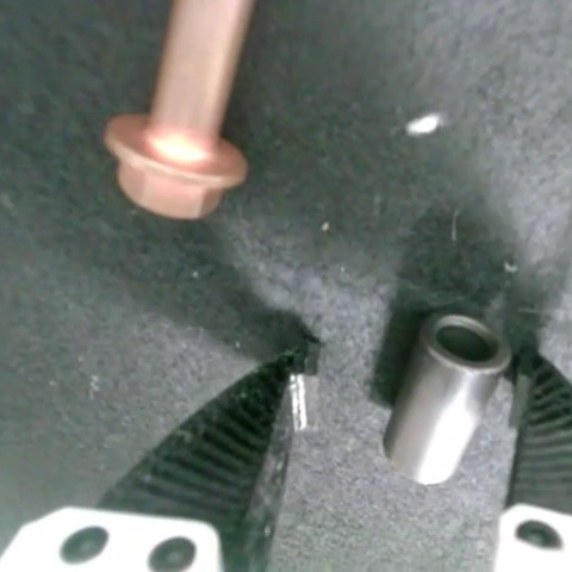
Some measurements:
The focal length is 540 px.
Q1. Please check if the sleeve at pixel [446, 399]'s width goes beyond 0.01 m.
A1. Yes

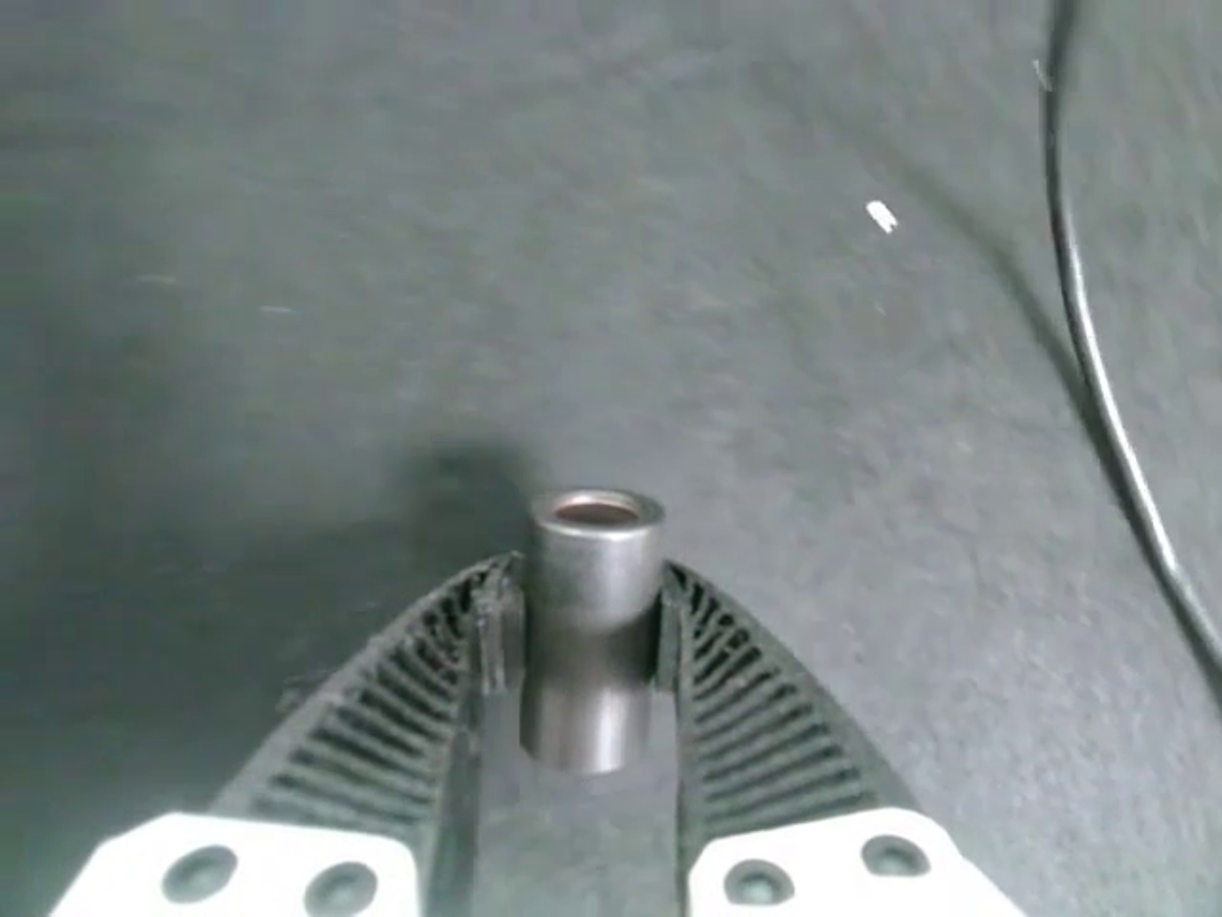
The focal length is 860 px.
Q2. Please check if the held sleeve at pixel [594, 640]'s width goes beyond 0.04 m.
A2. No

